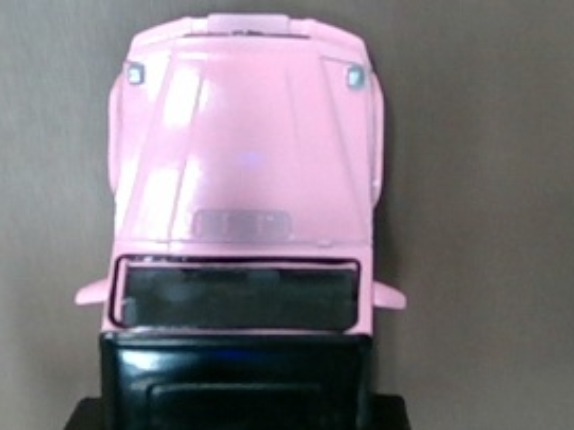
- What depth would a depth sensor at the camera report for the pink hood near (246,151), in meters?
- The camera is 0.145 m from the pink hood near (246,151).
- How much distance separates the camera from pixel (96,45), in meters?
- Looks like 0.167 m.
- what is distance of pixel (159,102) to the camera
I need it in meters.
- The depth is 0.146 m.
- depth of pixel (405,168)
I need it in meters.
- Maybe 0.174 m.
